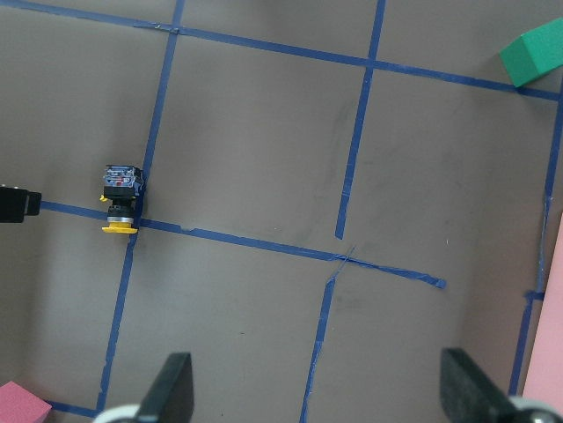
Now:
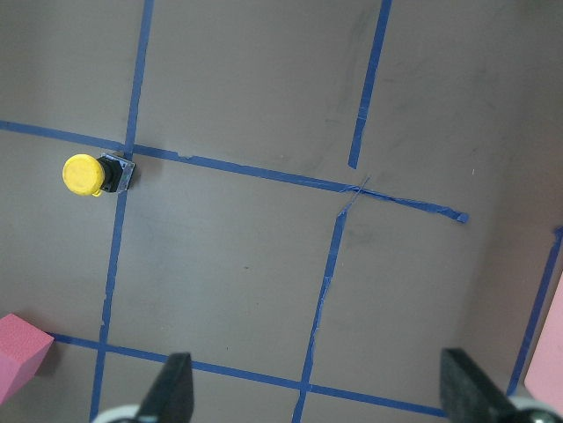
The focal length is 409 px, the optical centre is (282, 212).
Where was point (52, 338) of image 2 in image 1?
[50, 407]
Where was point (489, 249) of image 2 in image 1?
[467, 313]
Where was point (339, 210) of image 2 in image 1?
[328, 277]
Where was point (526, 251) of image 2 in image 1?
[501, 314]
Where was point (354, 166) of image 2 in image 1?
[340, 237]
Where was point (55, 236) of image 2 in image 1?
[61, 304]
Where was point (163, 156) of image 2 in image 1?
[167, 229]
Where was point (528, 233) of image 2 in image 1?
[501, 297]
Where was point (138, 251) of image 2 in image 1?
[139, 318]
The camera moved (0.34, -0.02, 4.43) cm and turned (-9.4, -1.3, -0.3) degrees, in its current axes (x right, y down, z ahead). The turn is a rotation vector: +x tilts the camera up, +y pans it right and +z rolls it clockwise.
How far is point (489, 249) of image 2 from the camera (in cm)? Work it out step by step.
Match in image 1: (467, 313)
Lens distortion: small
Corrected for the turn = (467, 313) rotated by (9.4, 1.3, 0.3) degrees = (473, 246)
Parallax in x = 473 - 489 = -16 px
Pixels from centre = 473 - 282 = 191 px
Depth = (focal length * move right - pixels from centre * move ahead) / parallax = (409 * 0.34 - 191 * 4.43) / (-16) = (139.06 - 846.13) / (-16) = -707.07 / (-16) = 44.2 cm
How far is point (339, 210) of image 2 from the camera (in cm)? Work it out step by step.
Match in image 1: (328, 277)
Lens distortion: small
Corrected for the turn = (328, 277) rotated by (9.4, 1.3, 0.3) degrees = (337, 210)
Parallax in x = 337 - 339 = -2 px, too small to triangulate
Estimated depth: about 44.7 cm
